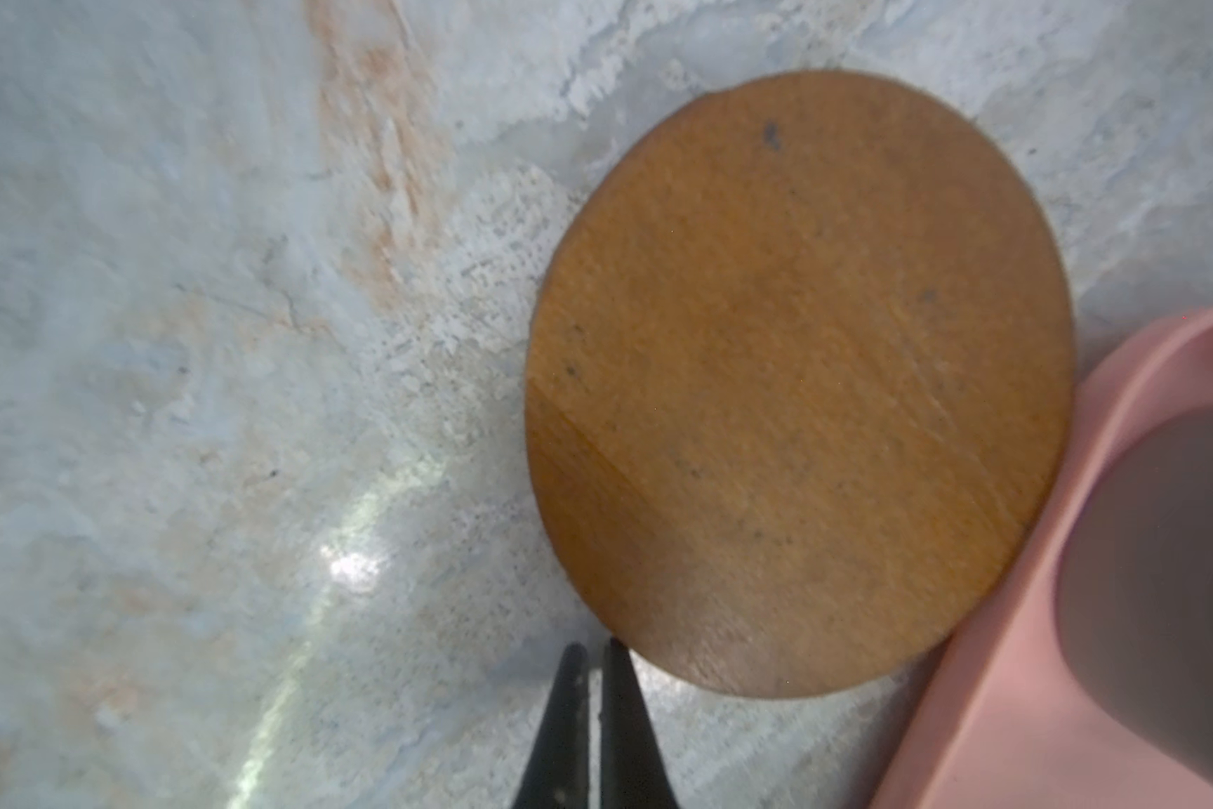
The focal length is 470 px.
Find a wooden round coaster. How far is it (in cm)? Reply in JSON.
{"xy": [799, 383], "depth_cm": 8.7}
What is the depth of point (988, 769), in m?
0.114
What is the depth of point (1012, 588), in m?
0.097
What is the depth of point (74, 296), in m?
0.077
